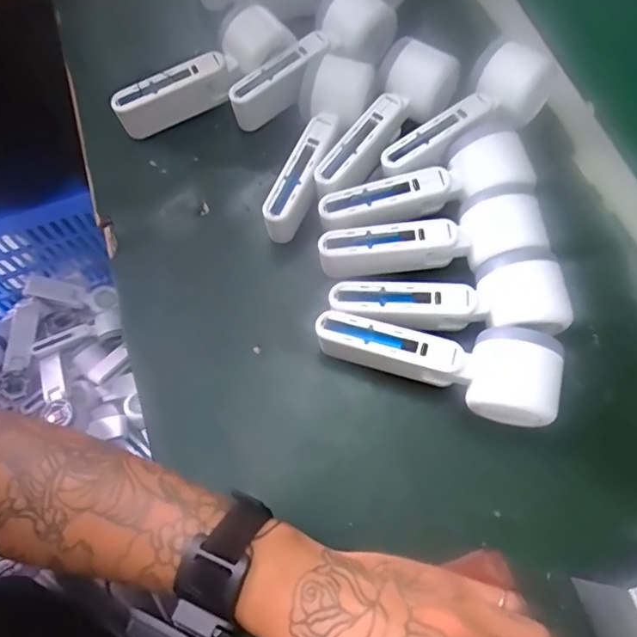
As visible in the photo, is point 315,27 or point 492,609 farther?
point 315,27

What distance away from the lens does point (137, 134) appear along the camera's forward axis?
0.46 m

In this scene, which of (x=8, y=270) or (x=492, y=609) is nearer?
(x=492, y=609)

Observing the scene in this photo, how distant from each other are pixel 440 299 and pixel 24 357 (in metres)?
0.79

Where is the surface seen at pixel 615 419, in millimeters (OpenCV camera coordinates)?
(210, 72, 377)

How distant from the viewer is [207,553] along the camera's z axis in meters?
0.28

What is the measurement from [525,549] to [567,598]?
0.117 ft

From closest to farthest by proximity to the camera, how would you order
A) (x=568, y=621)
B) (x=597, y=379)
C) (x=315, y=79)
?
(x=568, y=621) < (x=597, y=379) < (x=315, y=79)

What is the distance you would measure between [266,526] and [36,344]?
750 mm

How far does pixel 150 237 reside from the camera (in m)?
0.43

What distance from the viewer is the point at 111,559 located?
0.29m

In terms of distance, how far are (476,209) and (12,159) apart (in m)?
1.09

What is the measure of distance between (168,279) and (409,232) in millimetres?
192

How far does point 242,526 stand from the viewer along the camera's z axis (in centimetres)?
29.7

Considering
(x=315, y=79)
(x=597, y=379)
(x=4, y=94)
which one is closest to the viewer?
(x=597, y=379)

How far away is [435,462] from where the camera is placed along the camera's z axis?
14.88 inches

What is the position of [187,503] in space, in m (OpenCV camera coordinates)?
(-0.075, 0.107, 0.308)

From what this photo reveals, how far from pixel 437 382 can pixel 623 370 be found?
139 mm

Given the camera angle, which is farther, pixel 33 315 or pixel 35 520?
pixel 33 315

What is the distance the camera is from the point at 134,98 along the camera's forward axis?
0.44 m

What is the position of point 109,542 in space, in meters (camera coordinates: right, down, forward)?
(-0.115, 0.124, 0.294)

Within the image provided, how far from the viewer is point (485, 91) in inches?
16.81

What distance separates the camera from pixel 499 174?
0.41 m
